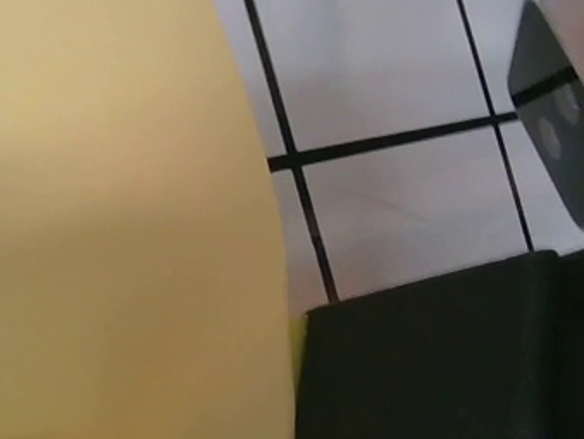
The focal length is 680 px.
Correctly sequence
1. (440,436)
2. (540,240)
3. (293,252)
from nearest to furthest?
(440,436) < (293,252) < (540,240)

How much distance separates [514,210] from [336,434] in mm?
160

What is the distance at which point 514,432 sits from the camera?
9.9cm

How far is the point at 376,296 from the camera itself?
0.366 ft

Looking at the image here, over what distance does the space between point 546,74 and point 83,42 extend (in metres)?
0.095

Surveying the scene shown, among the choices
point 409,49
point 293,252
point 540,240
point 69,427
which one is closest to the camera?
point 69,427

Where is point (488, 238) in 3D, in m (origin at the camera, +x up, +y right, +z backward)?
(-0.006, 0.062, -0.231)

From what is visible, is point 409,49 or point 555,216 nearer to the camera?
point 409,49

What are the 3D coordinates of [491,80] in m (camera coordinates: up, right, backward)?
(0.049, 0.069, -0.253)

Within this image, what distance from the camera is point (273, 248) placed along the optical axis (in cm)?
16.4

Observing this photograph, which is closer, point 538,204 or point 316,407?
point 316,407

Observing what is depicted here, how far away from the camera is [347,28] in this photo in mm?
203

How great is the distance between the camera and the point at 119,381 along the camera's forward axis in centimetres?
13.0

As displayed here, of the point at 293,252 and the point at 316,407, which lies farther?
the point at 293,252

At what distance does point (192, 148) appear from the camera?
154mm

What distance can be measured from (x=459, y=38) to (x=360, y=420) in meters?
0.173

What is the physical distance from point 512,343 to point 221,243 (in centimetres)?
7.0

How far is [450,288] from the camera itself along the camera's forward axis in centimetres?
10.9

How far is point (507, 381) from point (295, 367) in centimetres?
3.2

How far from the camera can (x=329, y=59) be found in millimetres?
195

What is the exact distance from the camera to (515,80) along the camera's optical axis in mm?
163

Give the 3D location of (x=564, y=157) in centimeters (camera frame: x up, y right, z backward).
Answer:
(1.3, 5.7, -15.4)

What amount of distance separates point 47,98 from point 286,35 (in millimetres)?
76
